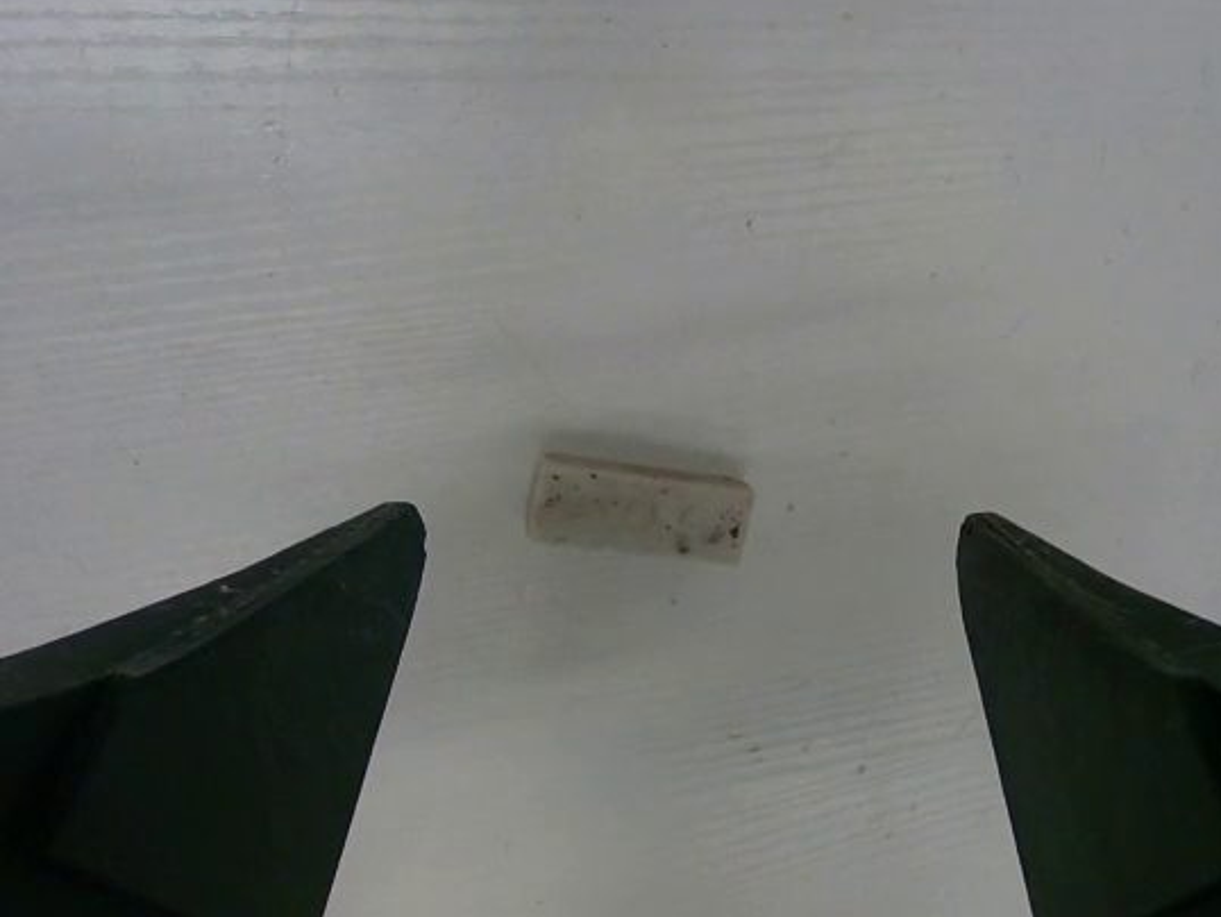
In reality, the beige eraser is 2.0 centimeters wide.
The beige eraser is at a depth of 21.1 centimeters.
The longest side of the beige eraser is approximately 5.3 centimeters.
